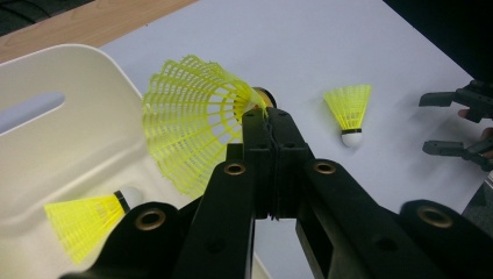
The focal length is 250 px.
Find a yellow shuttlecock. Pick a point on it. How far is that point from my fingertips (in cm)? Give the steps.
Where the fingertips would meet: at (257, 128), depth: about 10.8 cm
Yellow shuttlecock: at (347, 99), depth: about 33.2 cm
Ahead = object depth - fingertip depth = 33.2 - 10.8 = 22.4 cm
Right of the fingertips: about 12.8 cm
Down from the fingertips: about -4.9 cm
Distance = sqrt(ahead^2 + right^2 + down^2) = sqrt(22.4^2 + 12.8^2 + (-4.9)^2) = 26.3 cm
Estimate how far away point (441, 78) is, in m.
0.438
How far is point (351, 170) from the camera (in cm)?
35.0
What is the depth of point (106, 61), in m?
0.187
